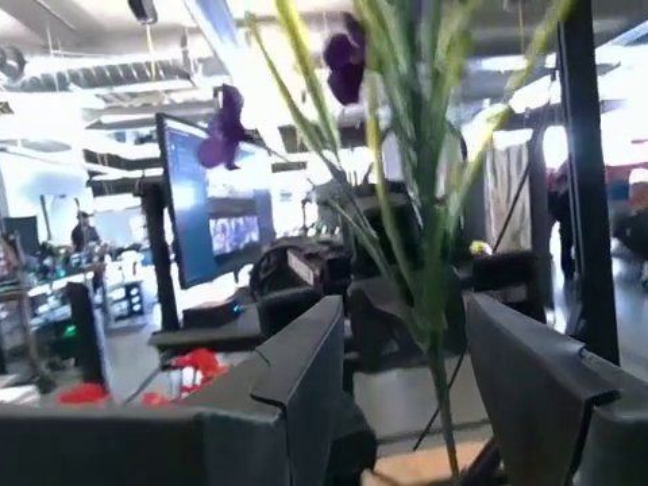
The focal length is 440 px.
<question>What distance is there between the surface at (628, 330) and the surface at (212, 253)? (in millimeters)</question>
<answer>Approximately 3559 mm.</answer>
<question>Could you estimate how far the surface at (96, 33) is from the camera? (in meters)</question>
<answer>Approximately 3.922 m.</answer>
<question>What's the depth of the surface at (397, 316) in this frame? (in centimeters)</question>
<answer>Approximately 24.4 cm.</answer>
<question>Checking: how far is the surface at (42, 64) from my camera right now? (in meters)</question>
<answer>Approximately 4.047 m.</answer>
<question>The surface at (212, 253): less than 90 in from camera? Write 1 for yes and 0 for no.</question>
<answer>1</answer>
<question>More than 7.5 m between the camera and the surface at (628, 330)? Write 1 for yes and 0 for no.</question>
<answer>0</answer>
